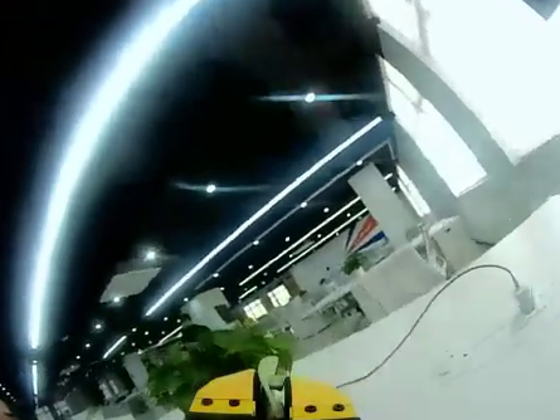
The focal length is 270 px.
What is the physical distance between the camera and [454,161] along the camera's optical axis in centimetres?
273.6

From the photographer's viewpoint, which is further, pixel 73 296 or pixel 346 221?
pixel 346 221

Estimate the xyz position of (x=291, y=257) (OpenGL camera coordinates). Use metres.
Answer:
(0.225, -0.927, -5.183)

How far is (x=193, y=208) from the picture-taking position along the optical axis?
3.515 m

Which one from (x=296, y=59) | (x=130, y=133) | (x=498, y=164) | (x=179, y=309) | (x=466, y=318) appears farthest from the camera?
(x=179, y=309)

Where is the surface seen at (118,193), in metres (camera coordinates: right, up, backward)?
(-1.719, 0.240, -2.485)

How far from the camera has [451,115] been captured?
2.048 meters

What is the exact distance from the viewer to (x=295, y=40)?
7.132ft

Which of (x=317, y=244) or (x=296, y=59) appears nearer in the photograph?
(x=296, y=59)

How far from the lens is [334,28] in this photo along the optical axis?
220.2 cm

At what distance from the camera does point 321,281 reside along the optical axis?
4.883m

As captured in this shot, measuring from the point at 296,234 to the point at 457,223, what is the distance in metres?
3.290

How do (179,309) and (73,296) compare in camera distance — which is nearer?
(73,296)

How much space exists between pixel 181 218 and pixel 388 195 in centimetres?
390.1

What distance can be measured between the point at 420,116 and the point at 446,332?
10.327ft

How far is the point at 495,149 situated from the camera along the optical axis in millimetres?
1620

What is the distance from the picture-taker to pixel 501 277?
53.1cm

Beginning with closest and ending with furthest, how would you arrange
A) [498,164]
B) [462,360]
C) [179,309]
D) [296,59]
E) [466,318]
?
[462,360]
[466,318]
[498,164]
[296,59]
[179,309]

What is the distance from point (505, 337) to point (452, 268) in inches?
104.04

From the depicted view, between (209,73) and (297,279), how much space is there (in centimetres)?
400.1

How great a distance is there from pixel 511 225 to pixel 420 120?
68.39 inches

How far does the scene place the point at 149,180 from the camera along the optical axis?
2.647 m

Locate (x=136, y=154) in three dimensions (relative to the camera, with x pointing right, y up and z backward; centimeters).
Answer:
(-138.0, 58.7, -228.5)
